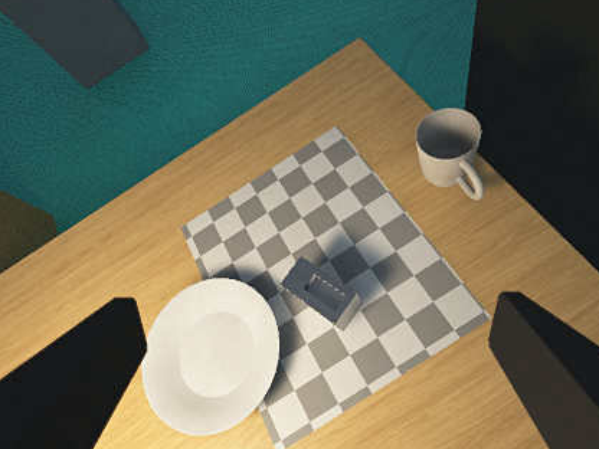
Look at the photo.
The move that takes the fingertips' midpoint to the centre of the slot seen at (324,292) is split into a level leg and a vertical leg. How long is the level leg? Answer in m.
0.119

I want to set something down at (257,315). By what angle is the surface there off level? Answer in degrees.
29

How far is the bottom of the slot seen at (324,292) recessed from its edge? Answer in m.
0.009

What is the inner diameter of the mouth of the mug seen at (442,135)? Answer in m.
0.069

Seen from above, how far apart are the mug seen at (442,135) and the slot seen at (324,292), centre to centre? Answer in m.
0.227

